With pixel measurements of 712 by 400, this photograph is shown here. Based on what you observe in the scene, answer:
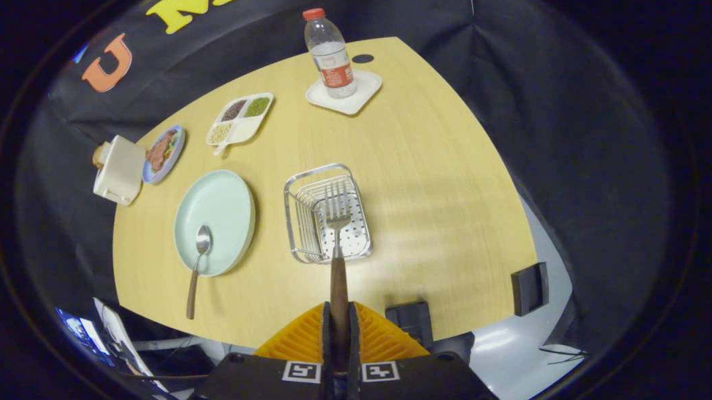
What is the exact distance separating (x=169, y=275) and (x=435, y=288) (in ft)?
1.672

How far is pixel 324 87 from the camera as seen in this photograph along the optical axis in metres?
0.407

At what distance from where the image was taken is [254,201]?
1.112ft

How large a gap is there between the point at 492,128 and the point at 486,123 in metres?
0.039

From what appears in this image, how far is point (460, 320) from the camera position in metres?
0.213

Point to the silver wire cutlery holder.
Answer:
(327,213)

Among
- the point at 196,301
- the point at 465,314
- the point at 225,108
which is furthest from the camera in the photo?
the point at 225,108

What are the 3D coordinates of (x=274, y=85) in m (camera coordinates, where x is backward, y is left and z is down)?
(-0.465, 0.207, -0.343)

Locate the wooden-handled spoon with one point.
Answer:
(193,292)

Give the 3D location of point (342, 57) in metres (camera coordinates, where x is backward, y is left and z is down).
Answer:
(-0.298, 0.019, -0.282)

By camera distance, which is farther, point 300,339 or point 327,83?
point 327,83

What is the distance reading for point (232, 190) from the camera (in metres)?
0.343

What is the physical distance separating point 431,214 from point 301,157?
0.760ft

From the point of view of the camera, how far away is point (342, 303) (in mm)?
124

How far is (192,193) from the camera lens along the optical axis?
0.349 m

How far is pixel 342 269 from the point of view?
0.150m

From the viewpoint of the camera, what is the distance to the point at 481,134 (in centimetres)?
31.4

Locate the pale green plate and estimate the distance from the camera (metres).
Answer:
(225, 203), 0.340 metres

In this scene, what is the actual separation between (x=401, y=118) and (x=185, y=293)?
558 mm

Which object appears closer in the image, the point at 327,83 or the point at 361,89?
the point at 327,83
